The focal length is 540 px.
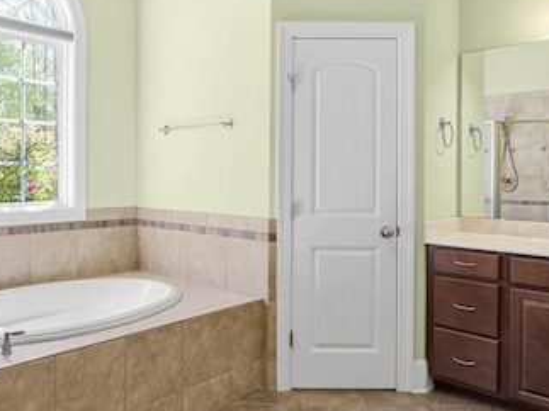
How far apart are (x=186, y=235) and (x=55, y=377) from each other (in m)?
1.47

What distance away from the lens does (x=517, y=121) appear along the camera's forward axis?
3.35m

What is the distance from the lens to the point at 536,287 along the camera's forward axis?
2.82 metres

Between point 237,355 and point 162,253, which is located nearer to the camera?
point 237,355

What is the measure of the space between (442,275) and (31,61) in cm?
269

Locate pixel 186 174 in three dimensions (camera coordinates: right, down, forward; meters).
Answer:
(-0.56, -0.20, 3.35)

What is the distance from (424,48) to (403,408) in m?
1.89

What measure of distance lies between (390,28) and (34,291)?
2441 millimetres

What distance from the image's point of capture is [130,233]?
364cm

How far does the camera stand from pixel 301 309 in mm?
3074

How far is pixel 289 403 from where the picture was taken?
2.92 meters

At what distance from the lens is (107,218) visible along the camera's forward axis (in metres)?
3.51

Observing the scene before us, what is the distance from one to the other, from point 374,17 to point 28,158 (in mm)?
2187

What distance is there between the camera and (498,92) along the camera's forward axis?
11.2ft

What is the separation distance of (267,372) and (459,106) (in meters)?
1.96

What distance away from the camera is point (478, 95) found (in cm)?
344

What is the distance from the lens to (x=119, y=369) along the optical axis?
227 centimetres

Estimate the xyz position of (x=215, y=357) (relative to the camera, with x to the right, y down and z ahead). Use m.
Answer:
(-0.31, 0.76, 2.75)

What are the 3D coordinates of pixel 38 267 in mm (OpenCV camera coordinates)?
(-1425, 376, 3114)
